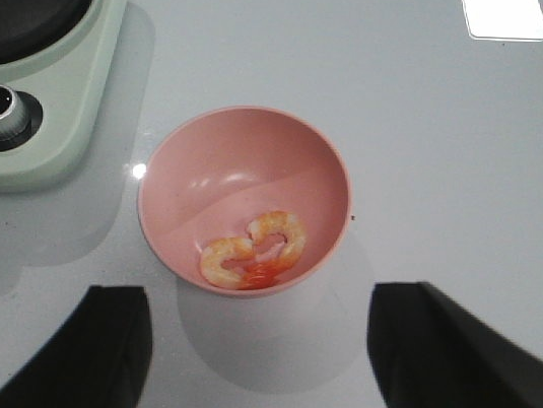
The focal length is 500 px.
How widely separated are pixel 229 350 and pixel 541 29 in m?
0.40

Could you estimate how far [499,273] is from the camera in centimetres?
35.6

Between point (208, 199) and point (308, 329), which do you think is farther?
point (208, 199)

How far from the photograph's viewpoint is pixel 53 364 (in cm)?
8.5

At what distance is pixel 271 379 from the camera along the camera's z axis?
320 mm

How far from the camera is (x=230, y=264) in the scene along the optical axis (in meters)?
0.34

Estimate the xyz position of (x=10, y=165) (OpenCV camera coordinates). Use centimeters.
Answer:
(-16.8, -2.5, 31.7)

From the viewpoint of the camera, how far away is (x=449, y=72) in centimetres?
44.1

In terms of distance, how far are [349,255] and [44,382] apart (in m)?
0.29

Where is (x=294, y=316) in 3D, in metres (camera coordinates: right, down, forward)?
(0.015, 0.075, 0.338)

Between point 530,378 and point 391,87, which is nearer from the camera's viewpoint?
point 530,378

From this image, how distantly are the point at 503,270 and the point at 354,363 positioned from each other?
0.12m

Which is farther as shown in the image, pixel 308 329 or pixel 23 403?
pixel 308 329

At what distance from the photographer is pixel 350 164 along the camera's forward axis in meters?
0.39

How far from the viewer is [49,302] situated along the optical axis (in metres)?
0.34

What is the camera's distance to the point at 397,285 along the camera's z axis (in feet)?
0.36

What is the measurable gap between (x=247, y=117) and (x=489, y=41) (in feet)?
0.84

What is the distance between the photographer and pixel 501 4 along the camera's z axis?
18.98 inches

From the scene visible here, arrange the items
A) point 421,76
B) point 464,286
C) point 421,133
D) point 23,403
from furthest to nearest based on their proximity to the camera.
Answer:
point 421,76
point 421,133
point 464,286
point 23,403

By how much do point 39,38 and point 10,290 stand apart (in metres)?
0.18

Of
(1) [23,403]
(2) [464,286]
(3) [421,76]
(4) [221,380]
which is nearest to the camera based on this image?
(1) [23,403]

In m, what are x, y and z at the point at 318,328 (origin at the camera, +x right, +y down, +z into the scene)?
(0.031, 0.082, 0.335)

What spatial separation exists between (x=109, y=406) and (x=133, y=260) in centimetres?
28.2
